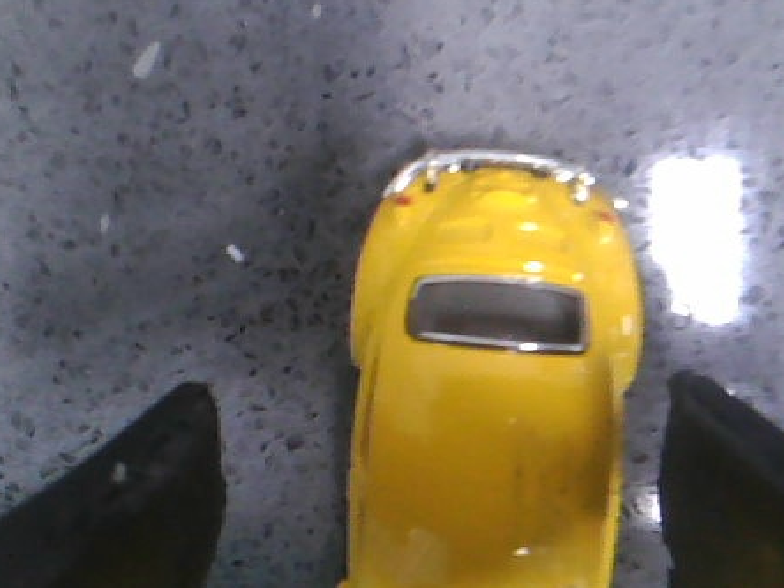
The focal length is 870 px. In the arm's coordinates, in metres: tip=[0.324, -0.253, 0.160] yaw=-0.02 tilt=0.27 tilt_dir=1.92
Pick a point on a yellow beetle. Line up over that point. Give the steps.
Yellow beetle: at (497, 311)
Going straight down, the gripper lands at: (432, 473)
Gap right in the image ~ 0.008 m
Gap up in the image ~ 0.022 m
Image right, in the arm's axes = (cos(yaw), sin(yaw)) = (cos(-0.02), sin(-0.02)) = (1.000, -0.020)
Image up, in the arm's axes = (-sin(yaw), cos(yaw)) = (0.020, 1.000)
Move = gap right * image right + gap up * image up = 0.008 * (1.000, -0.020) + 0.022 * (0.020, 1.000) = (0.008, 0.022) m
Target = tip + move = (0.324, -0.253) + (0.008, 0.022) = (0.332, -0.231) m
Length of the move = sqrt(0.008**2 + 0.022**2) = 0.023 m
Lined up before moving (within 0.02 m)? 0.023 >= 0.02, so no
